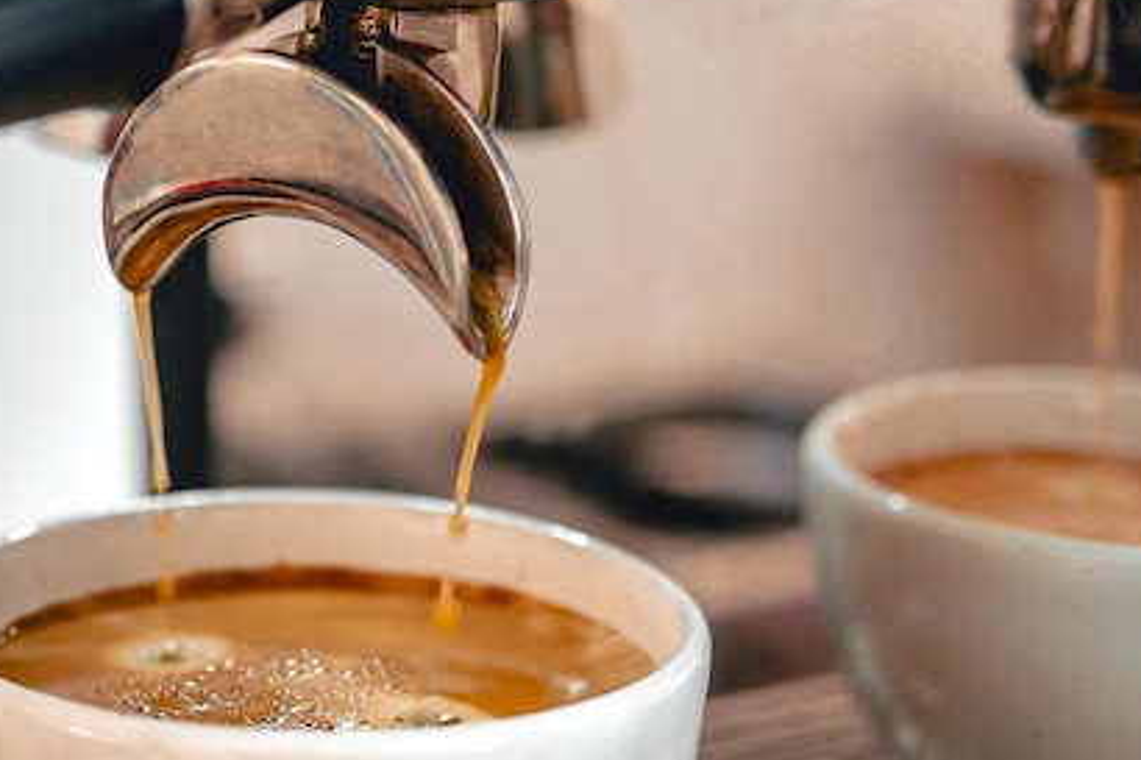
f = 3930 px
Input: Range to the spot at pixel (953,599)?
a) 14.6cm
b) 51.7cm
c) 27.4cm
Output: b) 51.7cm
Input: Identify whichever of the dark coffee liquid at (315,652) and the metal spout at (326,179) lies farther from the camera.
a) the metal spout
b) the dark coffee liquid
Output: b) the dark coffee liquid
